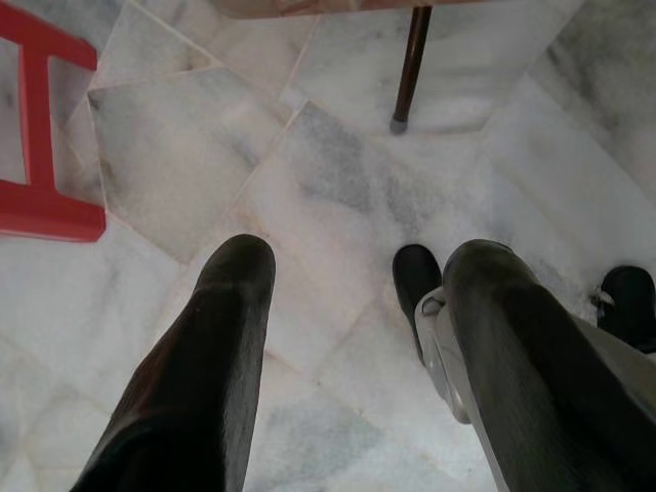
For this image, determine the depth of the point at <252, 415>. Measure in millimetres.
87

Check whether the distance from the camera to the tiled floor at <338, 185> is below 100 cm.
Yes

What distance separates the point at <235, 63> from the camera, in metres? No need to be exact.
0.66

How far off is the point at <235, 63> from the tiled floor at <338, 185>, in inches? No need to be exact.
10

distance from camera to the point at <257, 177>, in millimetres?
660

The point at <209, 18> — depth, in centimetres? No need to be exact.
66

